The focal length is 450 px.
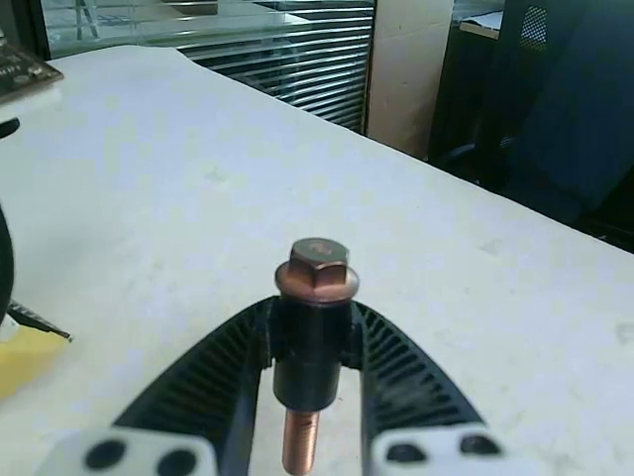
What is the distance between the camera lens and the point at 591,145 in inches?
24.49

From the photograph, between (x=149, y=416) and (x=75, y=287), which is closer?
(x=149, y=416)

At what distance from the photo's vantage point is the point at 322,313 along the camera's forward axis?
0.380 ft

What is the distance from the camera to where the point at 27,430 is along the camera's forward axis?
0.23 meters

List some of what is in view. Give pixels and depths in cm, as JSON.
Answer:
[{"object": "black sleeve", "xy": [306, 357], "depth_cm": 12.2}]

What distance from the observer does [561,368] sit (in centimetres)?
28.9

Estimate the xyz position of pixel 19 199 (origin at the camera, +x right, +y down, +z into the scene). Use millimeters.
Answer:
(-262, -33, 382)

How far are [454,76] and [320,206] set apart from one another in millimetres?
1675

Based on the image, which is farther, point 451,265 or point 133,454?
point 451,265

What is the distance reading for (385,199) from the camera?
1.422 feet

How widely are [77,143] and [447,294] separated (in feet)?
1.34

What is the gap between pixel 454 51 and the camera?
5.972 feet

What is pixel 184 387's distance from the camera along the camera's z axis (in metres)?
0.09

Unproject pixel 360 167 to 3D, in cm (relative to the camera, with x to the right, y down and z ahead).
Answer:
(3.7, -7.7, 48.6)

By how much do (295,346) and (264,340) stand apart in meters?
0.01

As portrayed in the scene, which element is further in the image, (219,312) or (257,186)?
(257,186)

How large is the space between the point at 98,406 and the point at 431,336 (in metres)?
0.20

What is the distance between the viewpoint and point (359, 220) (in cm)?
40.1
